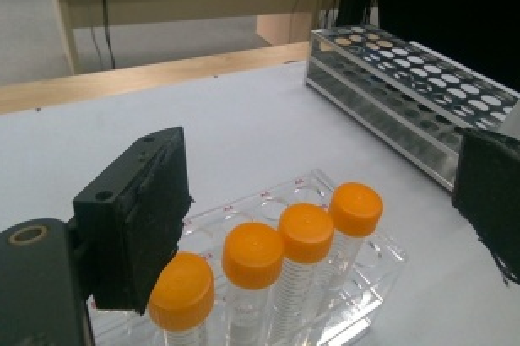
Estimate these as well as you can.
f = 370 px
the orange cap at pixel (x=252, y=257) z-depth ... 12 centimetres
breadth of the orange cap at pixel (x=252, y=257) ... 2 centimetres
